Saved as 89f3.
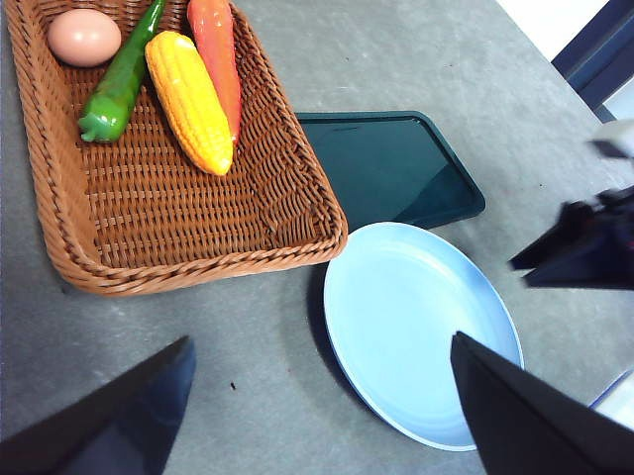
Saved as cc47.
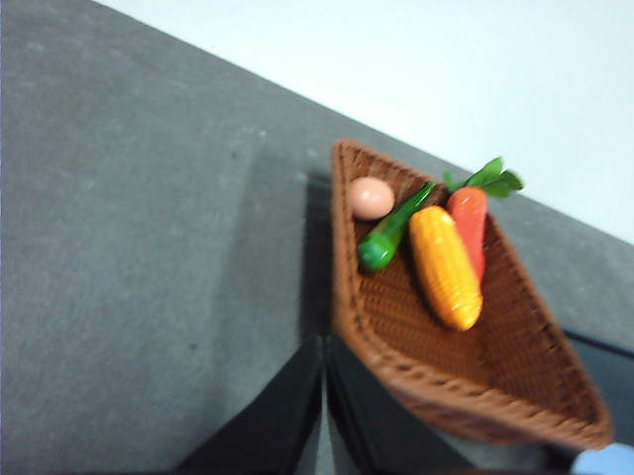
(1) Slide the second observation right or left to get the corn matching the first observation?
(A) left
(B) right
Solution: (A)
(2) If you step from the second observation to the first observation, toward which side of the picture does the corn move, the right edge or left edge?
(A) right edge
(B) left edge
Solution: (B)
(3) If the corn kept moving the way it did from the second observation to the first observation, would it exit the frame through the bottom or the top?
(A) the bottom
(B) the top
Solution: (B)
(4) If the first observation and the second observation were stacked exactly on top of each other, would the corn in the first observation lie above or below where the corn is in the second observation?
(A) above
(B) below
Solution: (A)
